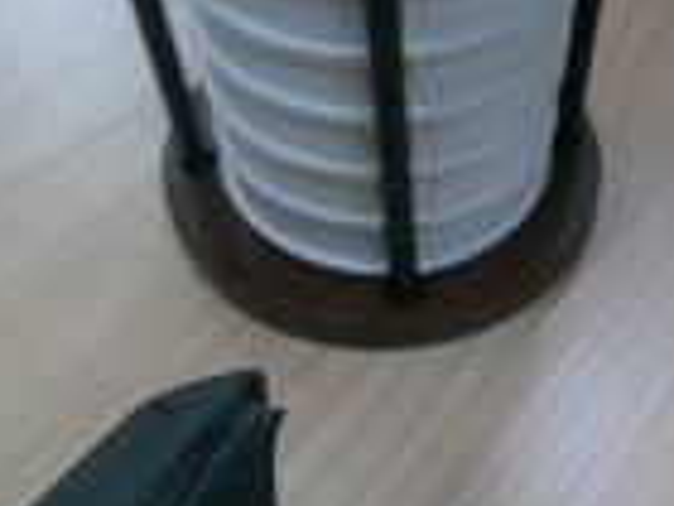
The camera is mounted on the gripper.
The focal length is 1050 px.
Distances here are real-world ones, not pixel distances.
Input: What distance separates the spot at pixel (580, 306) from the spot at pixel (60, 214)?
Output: roughly 0.128 meters
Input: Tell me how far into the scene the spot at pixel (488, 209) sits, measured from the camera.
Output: I'd say 0.231 meters.
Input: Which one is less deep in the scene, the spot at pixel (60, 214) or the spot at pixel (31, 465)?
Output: The spot at pixel (31, 465) is in front.
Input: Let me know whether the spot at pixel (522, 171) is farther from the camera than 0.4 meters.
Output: no
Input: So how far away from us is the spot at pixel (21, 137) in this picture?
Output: It's roughly 0.289 meters from the lens.
